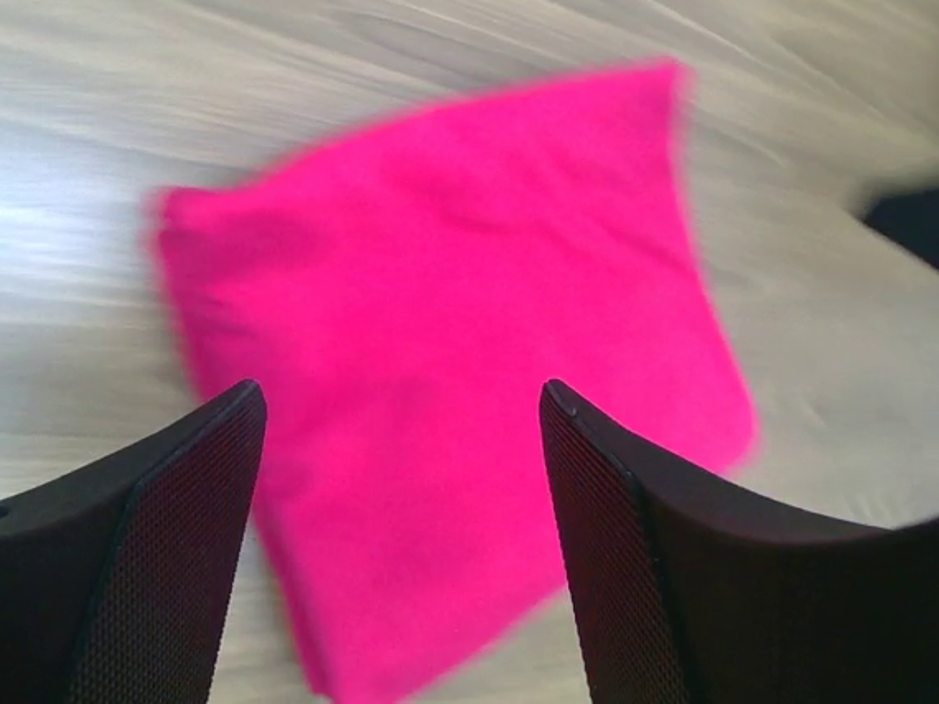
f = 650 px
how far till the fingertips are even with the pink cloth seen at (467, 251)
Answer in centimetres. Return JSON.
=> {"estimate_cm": 11.5}
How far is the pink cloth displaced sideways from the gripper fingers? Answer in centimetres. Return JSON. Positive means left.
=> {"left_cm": -2.4}
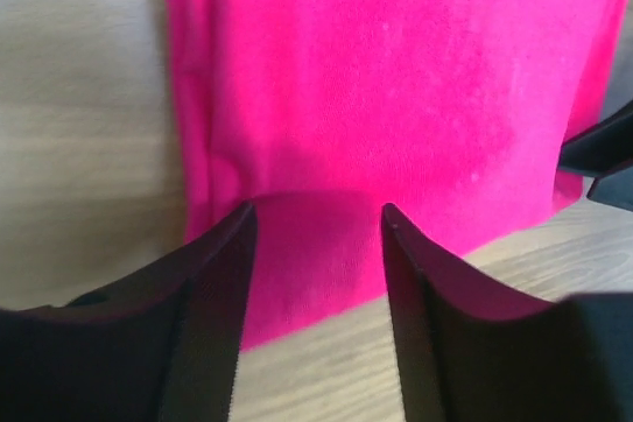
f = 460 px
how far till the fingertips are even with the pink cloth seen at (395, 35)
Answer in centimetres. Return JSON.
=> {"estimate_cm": 6.1}
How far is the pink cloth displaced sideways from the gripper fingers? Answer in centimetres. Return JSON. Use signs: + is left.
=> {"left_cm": -2.9}
